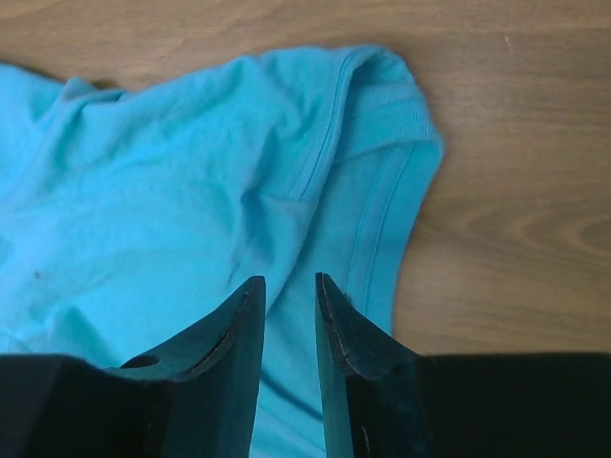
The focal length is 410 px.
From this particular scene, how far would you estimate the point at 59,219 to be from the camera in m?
0.210

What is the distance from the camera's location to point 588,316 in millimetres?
182

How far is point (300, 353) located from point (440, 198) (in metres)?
0.108

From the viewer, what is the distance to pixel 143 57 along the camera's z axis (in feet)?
0.624

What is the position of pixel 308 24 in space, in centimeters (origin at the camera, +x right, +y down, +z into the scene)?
(0.1, -8.6, 17.2)

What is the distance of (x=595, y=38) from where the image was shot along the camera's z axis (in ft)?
0.502

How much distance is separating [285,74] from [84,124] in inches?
3.80

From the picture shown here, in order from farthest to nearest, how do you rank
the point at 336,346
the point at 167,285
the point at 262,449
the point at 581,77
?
the point at 262,449
the point at 167,285
the point at 581,77
the point at 336,346

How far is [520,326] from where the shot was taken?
7.48 inches

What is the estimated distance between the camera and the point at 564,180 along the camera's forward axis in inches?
6.64

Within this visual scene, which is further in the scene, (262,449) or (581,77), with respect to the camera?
(262,449)

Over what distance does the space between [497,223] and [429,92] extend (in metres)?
0.064

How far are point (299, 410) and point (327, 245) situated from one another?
0.098 meters

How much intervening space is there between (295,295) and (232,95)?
10.1 cm

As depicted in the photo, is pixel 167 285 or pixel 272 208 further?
pixel 167 285

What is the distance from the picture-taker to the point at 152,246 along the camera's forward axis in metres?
0.206

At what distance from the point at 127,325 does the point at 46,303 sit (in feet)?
0.163

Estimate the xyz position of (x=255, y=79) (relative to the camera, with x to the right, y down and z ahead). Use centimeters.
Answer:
(-2.2, -6.4, 17.5)

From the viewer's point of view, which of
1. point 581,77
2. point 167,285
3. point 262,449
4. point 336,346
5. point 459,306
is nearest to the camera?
point 336,346

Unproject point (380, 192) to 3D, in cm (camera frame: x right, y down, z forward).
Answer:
(3.4, -1.6, 18.4)

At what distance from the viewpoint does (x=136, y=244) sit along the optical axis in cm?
20.6

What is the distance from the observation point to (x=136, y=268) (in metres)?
0.213
